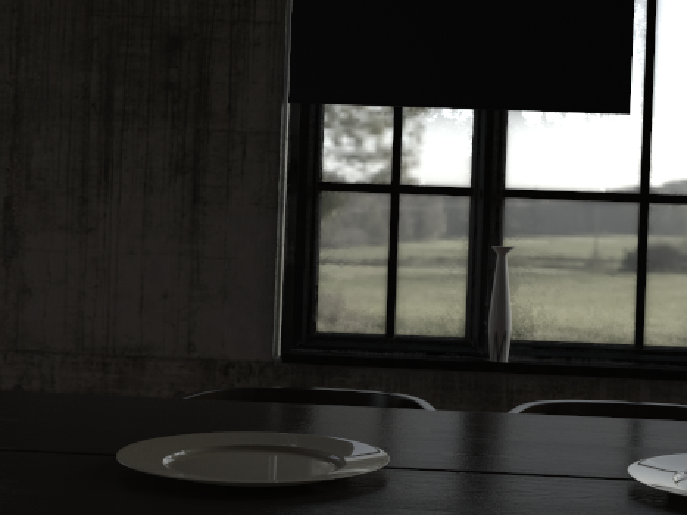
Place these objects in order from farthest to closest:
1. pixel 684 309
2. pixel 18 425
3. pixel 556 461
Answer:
1. pixel 684 309
2. pixel 18 425
3. pixel 556 461

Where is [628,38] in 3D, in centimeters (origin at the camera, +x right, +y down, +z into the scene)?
(100, -77, 451)

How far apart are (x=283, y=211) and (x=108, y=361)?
82cm

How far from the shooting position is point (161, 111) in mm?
4708

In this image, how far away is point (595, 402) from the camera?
12.2ft

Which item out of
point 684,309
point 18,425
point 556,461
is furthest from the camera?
point 684,309

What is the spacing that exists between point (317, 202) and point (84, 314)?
0.92 meters

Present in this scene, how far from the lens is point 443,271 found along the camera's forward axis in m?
4.70

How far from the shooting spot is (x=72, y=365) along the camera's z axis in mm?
4779

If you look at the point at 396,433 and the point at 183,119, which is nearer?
the point at 396,433

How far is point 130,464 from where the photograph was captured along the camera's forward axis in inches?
97.1

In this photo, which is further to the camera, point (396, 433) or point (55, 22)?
point (55, 22)

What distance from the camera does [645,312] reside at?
4.61 m

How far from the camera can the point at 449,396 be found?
15.1 feet

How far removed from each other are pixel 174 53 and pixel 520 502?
9.20 feet

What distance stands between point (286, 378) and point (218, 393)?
3.06ft

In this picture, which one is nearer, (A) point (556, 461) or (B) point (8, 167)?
(A) point (556, 461)

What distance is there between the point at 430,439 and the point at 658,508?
0.75 metres

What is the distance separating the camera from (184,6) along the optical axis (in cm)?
469

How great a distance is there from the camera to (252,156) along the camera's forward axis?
467 centimetres

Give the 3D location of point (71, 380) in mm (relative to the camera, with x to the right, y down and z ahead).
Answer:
(-972, 439, 4780)

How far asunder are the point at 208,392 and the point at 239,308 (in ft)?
3.25

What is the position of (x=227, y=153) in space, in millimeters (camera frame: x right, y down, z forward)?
(-412, -370, 4682)
